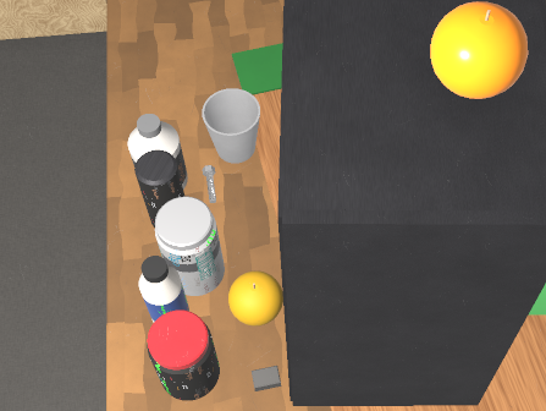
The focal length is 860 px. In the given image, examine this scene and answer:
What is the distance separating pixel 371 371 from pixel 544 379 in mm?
263

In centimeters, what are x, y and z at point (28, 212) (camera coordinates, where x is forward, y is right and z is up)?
(212.3, -58.7, -1.6)

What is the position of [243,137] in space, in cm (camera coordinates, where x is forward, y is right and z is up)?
(118.4, -4.0, 9.3)

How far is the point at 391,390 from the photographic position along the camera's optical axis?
3.312ft

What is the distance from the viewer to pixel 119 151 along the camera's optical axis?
49.96 inches

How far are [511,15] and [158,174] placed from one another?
540 mm

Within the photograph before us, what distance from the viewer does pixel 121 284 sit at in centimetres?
116.1

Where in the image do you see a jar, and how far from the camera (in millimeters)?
[191,244], 1026 millimeters

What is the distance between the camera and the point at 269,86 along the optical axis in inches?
51.68

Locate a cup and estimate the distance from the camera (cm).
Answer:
(232, 119), 125.4 cm

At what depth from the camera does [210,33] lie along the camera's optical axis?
1376 mm

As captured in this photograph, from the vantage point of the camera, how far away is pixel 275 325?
112.2 cm

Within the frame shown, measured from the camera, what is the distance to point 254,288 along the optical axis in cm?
107.7

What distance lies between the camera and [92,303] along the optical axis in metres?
1.994

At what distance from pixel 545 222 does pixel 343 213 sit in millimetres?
157

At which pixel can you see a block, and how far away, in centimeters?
(266, 378), 107.0 centimeters

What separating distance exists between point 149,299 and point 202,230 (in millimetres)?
105
